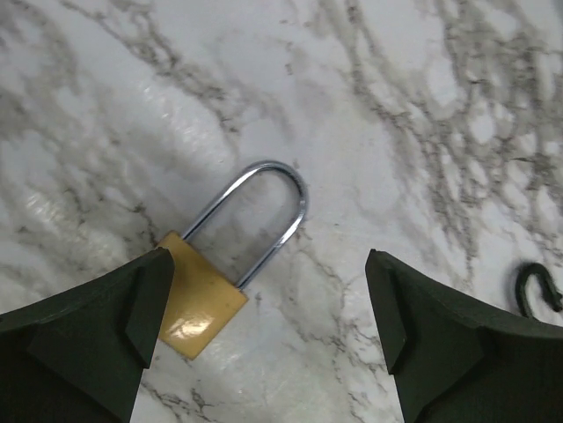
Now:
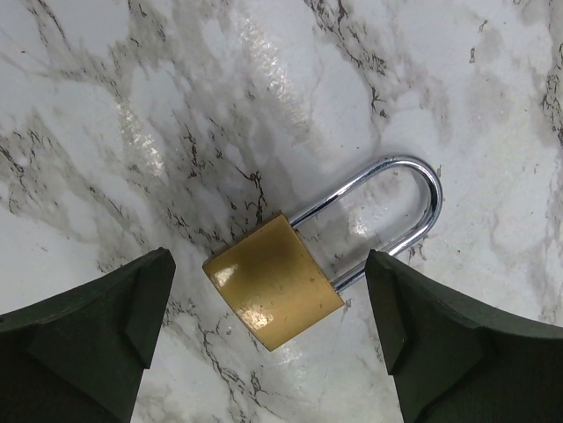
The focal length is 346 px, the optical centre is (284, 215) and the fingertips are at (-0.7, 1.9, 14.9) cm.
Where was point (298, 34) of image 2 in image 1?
[142, 84]
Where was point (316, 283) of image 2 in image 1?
[216, 285]
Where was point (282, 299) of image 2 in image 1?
[192, 308]
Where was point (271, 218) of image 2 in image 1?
[163, 239]
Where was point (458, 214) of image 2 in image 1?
[324, 194]
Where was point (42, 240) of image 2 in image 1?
out of view
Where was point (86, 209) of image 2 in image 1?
out of view
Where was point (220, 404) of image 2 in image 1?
out of view
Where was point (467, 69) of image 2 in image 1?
[288, 80]
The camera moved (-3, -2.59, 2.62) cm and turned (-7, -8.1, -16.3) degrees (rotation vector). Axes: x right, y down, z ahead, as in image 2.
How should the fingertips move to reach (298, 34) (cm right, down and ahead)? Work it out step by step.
Same point in image 1: (142, 84)
Lens distortion: small
Corrected for the turn = (142, 84) rotated by (7, 8.1, 16.3) degrees = (238, 11)
Shift in x = 238 - 298 = -60 px
Pixels from centre = 238 - 284 = -46 px
Depth = (focal length · move right - pixels from centre · move ahead) / shift = (346 · (-3) - (-46) · 2.62) / (-60) = (-1038 - (-120.52)) / (-60) = -917.48 / (-60) = 15.3 cm
Right of the camera = (x - centre x) · depth / focal length = (298 - 284) · 15.3 / 346 = 0.6 cm
Down from the camera = (y - centre y) · depth / focal length = (34 - 215) · 15.3 / 346 = -8.0 cm
From the fingertips = (right, down, depth) - fingertips = (0.6, -8.0, 15.3) - (-0.7, 1.9, 14.9) = (1.3, -9.9, 0.4) cm
Between the fingers? no
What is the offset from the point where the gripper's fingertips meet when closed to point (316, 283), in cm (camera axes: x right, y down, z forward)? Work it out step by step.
Same point in image 1: (216, 285)
Lens distortion: small
Corrected for the turn = (216, 285) rotated by (7, 8.1, 16.3) degrees = (255, 227)
Shift in x = 255 - 316 = -61 px
Pixels from centre = 255 - 284 = -29 px
Depth = (focal length · move right - pixels from centre · move ahead) / shift = (346 · (-3) - (-29) · 2.62) / (-61) = (-1038 - (-75.98)) / (-61) = -962.02 / (-61) = 15.8 cm
Right of the camera = (x - centre x) · depth / focal length = (316 - 284) · 15.8 / 346 = 1.5 cm
Down from the camera = (y - centre y) · depth / focal length = (283 - 215) · 15.8 / 346 = 3.1 cm
From the fingertips = (right, down, depth) - fingertips = (1.5, 3.1, 15.8) - (-0.7, 1.9, 14.9) = (2.2, 1.2, 0.9) cm
Between the fingers? maybe
